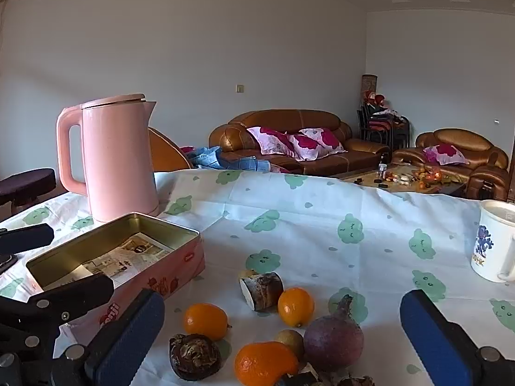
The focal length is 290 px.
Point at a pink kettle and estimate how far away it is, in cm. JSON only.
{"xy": [117, 160], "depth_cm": 41.2}
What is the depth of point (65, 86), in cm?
171.1
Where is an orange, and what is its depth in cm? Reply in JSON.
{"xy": [261, 363], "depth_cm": 17.9}
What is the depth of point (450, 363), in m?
0.07
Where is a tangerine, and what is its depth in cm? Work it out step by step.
Position in the image: (295, 303)
Endpoints: (277, 307), (314, 307)
Span in pixels = 314 - 277 = 37 px
True span ~ 3.5 cm
Depth = focal length * true span / span in pixels = 290 * 3.5 / 37 = 27.4 cm
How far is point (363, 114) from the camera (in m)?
4.08
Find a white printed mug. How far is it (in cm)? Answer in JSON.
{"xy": [506, 225], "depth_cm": 28.5}
